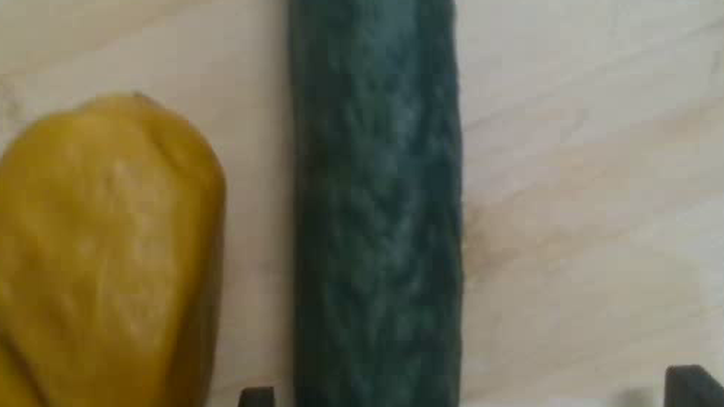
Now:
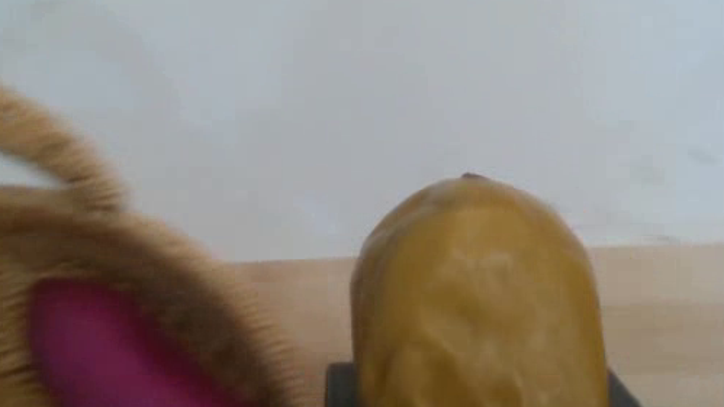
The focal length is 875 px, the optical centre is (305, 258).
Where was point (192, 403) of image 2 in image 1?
out of view
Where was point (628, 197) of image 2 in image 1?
out of view
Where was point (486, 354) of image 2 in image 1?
moved
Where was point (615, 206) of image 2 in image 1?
out of view
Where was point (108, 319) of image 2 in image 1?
out of view
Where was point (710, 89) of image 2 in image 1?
out of view
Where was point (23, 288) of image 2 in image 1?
out of view
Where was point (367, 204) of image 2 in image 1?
out of view
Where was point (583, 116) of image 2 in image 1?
out of view
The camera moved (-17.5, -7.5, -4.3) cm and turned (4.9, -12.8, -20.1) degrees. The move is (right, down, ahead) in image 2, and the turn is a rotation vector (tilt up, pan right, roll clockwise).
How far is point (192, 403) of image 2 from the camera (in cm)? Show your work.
In image 1: out of view, so can't triangulate
Estimated depth ≈ 29.4 cm
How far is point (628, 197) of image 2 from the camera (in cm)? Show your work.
In image 1: out of view, so can't triangulate
Estimated depth ≈ 33.9 cm
